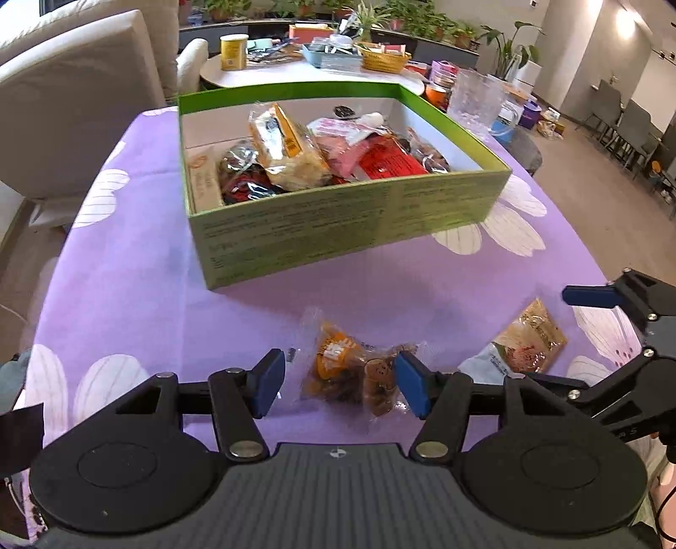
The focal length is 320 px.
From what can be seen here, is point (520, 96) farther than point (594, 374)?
Yes

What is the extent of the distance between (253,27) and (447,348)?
2344mm

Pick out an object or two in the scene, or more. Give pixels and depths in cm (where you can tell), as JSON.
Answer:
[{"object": "cluttered round table", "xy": [295, 63], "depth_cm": 84.6}, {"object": "beige sofa", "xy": [84, 105]}, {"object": "yellow snack packet", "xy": [528, 341], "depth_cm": 20.6}, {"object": "green box", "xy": [338, 236], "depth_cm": 22.4}, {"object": "glass jug", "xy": [473, 101]}]

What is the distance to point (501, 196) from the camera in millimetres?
342

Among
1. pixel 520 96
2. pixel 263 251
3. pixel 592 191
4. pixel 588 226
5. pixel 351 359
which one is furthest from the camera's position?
pixel 592 191

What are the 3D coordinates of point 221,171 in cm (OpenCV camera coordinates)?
(-10.6, -10.1, 26.2)

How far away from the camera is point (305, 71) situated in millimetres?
794

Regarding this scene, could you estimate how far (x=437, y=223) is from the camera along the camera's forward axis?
0.880 feet

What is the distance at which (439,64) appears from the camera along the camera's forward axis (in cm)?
196.4

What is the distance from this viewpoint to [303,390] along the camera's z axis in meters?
0.173

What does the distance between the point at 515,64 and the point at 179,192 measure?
3235 millimetres

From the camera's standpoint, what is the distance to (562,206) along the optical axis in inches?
59.00

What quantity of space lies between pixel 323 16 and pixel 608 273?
2.478 metres

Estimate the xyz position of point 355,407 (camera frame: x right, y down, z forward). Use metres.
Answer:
(0.010, 0.073, 0.175)

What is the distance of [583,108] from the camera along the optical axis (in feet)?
9.276

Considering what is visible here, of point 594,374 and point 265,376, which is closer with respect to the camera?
point 265,376

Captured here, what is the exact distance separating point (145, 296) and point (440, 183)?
23.1cm

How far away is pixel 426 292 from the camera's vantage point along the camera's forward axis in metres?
0.235
